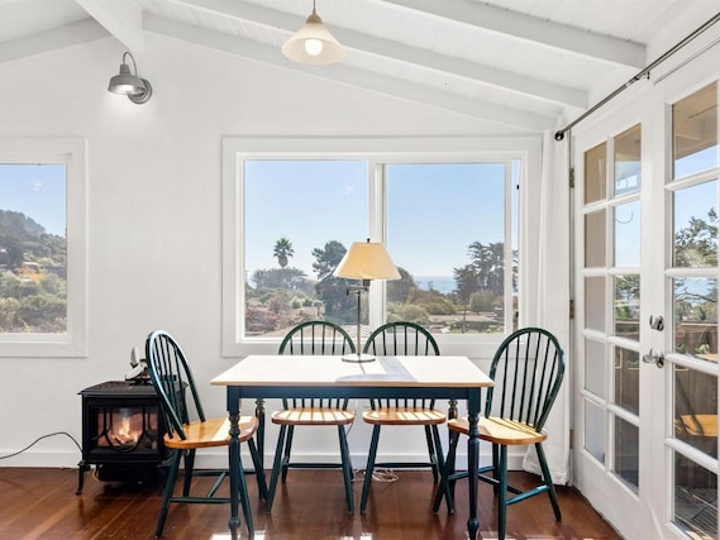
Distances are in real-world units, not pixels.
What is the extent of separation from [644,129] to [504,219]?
118 centimetres

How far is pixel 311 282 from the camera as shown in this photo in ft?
11.3

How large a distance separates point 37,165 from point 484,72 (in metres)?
2.88

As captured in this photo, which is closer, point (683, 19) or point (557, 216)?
point (683, 19)

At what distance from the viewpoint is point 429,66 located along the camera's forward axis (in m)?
2.90

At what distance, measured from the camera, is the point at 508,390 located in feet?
10.7

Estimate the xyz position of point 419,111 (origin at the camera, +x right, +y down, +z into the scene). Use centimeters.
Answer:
(38, -100, 329)

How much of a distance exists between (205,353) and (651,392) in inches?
97.3

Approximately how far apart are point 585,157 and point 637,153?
20.9 inches

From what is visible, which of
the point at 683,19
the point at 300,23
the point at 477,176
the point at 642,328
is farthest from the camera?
the point at 477,176

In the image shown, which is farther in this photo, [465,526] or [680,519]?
[465,526]

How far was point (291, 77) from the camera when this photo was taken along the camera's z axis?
3.30 meters

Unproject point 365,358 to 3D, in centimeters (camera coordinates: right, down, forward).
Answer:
(3, 48, 284)

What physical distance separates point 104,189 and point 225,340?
1.24 meters

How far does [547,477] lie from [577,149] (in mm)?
1785

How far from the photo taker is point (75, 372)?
3317 mm

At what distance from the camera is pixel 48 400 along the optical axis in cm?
332

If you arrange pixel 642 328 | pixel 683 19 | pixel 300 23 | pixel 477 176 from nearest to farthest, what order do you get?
pixel 683 19 → pixel 642 328 → pixel 300 23 → pixel 477 176

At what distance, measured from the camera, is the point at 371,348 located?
3.28m

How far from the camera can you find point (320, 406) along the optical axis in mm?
3008

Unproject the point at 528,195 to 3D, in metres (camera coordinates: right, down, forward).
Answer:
(1.06, -0.47, 3.29)

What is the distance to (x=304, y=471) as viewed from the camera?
323cm

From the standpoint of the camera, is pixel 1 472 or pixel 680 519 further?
pixel 1 472
